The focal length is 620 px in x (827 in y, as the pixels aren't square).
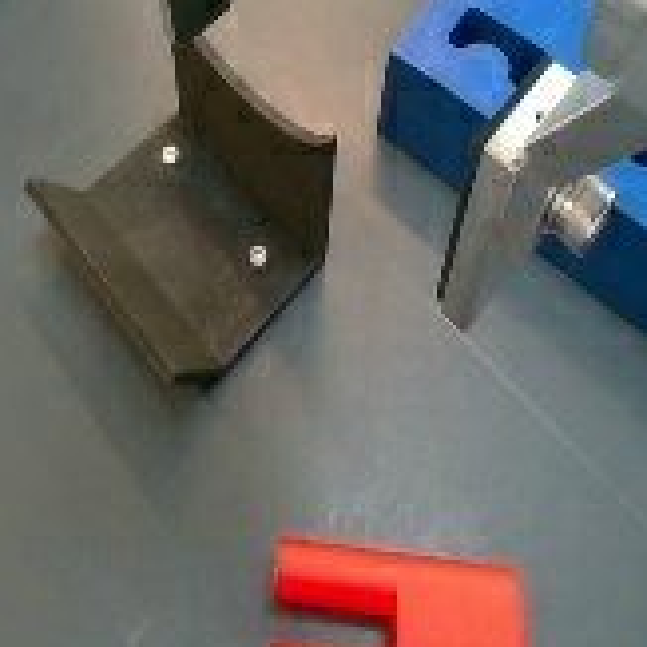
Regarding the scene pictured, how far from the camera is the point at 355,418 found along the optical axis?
30.8 centimetres

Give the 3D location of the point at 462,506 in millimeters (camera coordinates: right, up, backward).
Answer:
(64, -63, -295)

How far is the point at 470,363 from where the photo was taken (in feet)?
1.065

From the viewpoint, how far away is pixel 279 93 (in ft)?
1.283

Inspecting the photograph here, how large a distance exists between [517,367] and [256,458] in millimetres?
138

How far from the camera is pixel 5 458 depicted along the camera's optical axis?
0.944ft

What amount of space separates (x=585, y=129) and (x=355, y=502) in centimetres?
21.4

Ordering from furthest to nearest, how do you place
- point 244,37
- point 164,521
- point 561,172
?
point 244,37, point 164,521, point 561,172

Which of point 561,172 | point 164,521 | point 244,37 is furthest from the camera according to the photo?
point 244,37

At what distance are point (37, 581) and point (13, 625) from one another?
0.015 meters

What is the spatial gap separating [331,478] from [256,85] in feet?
0.661

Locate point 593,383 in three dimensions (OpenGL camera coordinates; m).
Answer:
(0.137, -0.022, -0.325)

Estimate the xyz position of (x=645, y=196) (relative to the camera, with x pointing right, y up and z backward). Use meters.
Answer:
(0.159, 0.047, -0.310)

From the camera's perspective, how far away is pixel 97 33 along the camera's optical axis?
40.2 cm

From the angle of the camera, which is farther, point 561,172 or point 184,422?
point 184,422

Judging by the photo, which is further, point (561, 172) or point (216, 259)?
point (216, 259)

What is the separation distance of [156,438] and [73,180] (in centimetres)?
13.6

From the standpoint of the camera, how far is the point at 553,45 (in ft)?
1.149

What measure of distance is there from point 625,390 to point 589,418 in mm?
24

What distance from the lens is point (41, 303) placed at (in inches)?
12.61

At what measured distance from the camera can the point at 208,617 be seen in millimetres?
268

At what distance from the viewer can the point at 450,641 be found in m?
0.254

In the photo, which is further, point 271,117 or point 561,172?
point 271,117
